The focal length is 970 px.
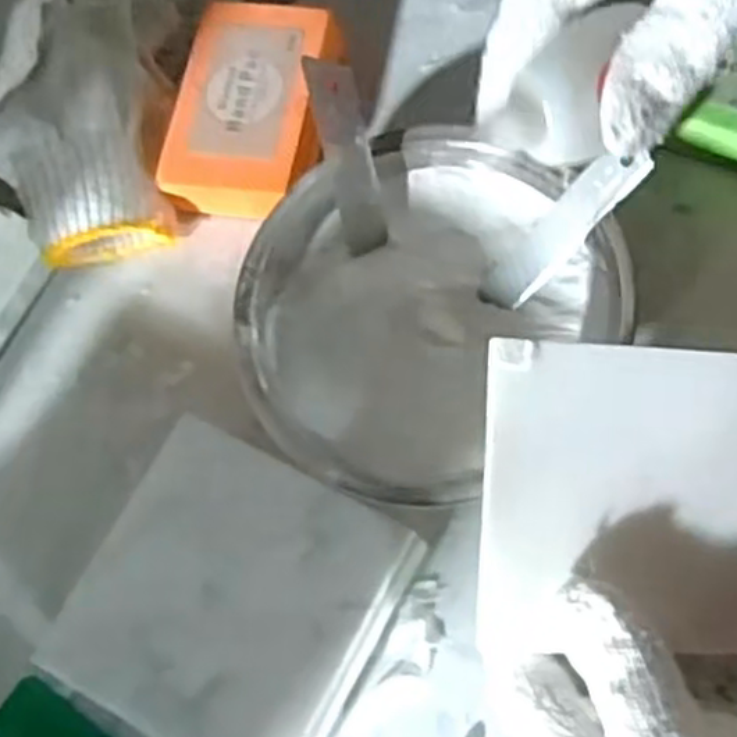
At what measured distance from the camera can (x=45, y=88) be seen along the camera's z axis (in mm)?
431

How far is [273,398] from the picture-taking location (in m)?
0.375

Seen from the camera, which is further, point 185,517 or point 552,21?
point 185,517

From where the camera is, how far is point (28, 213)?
0.425m

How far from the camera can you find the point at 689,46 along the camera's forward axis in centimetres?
27.4

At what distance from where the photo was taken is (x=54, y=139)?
42.0cm

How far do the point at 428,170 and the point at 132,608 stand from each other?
201 mm

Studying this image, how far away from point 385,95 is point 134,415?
0.180m

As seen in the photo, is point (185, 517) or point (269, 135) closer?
point (185, 517)

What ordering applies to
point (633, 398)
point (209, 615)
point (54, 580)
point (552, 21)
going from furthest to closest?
point (54, 580), point (209, 615), point (633, 398), point (552, 21)

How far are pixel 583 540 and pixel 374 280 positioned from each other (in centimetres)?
13.4

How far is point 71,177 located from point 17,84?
56 mm

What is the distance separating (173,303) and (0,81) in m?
0.118

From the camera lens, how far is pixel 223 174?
416 mm

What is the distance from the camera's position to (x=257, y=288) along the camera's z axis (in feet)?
1.272

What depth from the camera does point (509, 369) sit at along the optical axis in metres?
0.320

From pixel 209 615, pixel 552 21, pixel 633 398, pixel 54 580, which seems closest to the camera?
pixel 552 21

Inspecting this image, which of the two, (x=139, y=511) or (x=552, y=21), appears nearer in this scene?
(x=552, y=21)

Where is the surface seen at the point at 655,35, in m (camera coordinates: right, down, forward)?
(0.085, -0.099, 0.276)

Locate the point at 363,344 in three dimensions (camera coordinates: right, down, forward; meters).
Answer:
(-0.001, -0.010, 0.373)

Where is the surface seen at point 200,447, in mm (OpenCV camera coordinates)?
(-61, 29, 379)

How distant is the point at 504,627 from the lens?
1.037 ft

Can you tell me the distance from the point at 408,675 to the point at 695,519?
0.405 feet
